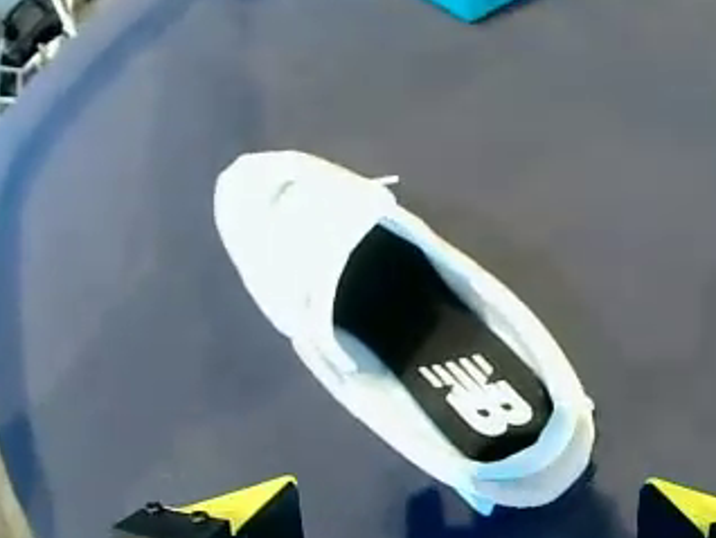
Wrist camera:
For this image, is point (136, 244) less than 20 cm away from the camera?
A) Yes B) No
B
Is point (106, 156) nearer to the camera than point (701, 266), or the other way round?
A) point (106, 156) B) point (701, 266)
B
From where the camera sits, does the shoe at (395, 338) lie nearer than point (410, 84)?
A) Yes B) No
A
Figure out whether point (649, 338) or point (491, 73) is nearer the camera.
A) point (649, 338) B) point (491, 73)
A
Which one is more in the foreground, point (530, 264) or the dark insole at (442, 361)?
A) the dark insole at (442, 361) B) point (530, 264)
A
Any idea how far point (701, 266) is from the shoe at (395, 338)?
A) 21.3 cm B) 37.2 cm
A
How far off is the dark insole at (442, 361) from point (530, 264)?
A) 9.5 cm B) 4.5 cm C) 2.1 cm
A
